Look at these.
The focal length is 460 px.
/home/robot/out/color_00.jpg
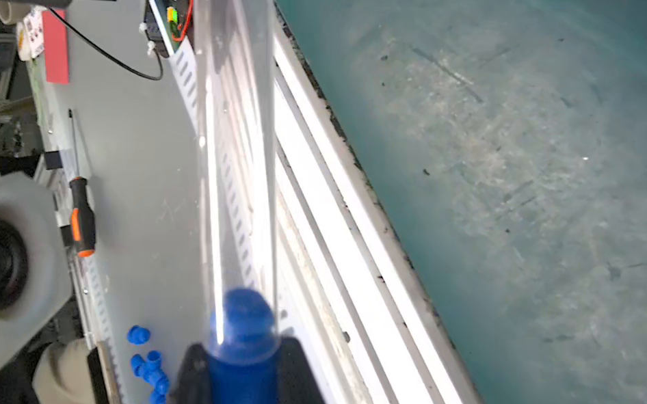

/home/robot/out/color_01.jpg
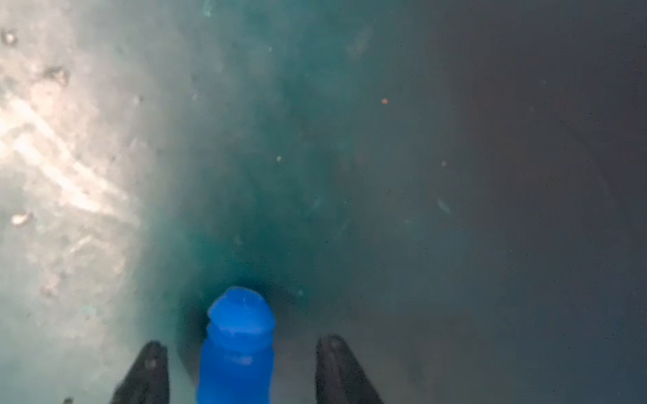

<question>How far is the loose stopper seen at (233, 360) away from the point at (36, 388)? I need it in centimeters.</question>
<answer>5.1</answer>
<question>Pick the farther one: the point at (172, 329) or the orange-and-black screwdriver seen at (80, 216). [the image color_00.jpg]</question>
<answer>orange-and-black screwdriver seen at (80, 216)</answer>
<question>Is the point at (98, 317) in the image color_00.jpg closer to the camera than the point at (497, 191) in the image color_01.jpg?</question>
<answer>No.</answer>
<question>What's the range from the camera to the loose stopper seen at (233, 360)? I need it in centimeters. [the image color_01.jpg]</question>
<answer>9.8</answer>
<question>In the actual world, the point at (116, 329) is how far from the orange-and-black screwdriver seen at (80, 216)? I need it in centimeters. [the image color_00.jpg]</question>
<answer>13.9</answer>
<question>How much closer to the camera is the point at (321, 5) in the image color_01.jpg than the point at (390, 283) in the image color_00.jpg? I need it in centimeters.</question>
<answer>18.2</answer>
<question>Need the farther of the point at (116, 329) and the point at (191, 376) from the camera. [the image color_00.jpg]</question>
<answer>point at (116, 329)</answer>
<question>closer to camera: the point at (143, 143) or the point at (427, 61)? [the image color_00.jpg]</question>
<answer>point at (427, 61)</answer>
